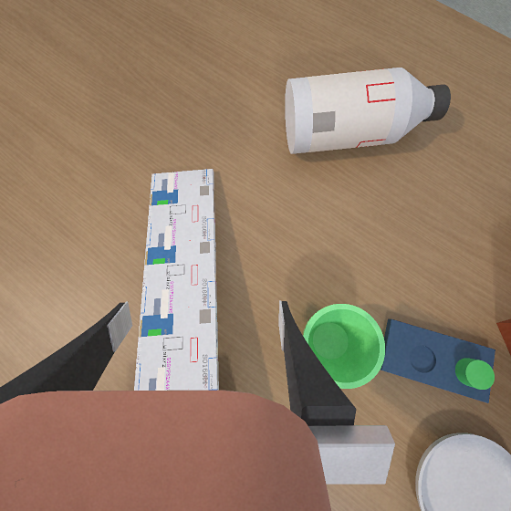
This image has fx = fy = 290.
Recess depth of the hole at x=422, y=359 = 0.3 cm
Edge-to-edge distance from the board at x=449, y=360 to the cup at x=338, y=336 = 2.2 cm
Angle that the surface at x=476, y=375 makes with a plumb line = 90°
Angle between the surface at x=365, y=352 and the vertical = 13°
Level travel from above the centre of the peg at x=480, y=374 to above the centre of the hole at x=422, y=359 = 3.8 cm
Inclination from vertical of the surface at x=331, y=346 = 90°
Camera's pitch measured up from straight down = 12°
